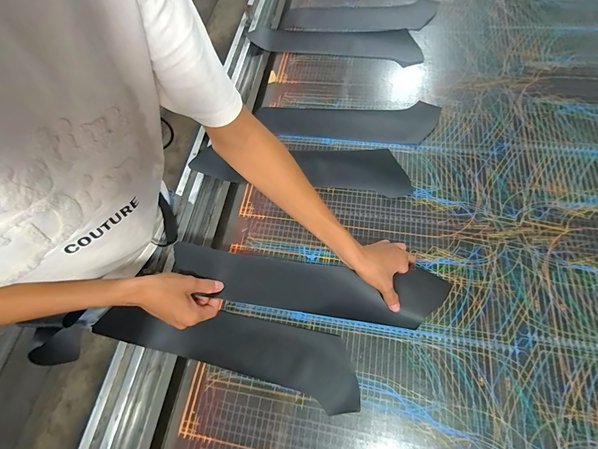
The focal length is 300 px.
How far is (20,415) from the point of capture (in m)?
1.218

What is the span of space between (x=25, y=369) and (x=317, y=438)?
1499mm

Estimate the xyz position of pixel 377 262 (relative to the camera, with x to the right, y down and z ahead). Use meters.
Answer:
(0.123, 0.059, 0.476)

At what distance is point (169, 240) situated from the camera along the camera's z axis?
22.15 inches

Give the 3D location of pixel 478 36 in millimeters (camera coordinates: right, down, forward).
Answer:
(465, -486, 787)

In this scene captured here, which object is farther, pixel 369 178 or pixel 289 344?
pixel 369 178

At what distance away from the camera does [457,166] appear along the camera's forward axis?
25.13 inches

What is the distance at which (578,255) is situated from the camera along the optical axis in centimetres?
54.8

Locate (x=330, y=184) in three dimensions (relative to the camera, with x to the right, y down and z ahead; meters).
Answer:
(0.067, -0.084, 0.648)

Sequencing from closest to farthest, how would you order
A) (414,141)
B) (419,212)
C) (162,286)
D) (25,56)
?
(25,56), (162,286), (419,212), (414,141)

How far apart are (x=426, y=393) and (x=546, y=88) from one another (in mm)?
735

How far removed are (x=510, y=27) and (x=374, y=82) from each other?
0.404m

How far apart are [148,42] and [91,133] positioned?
9.4 centimetres

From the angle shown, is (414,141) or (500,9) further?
(500,9)

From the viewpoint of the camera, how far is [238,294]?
1.690 ft

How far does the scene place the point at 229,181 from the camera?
662 mm

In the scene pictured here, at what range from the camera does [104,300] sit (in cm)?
40.0

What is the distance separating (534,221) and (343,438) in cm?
51.6

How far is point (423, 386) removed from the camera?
479 mm

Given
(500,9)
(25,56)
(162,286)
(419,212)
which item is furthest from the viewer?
(500,9)

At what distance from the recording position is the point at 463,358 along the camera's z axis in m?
0.491

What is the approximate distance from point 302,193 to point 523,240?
44.1 centimetres

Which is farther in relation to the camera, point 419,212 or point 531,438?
point 419,212
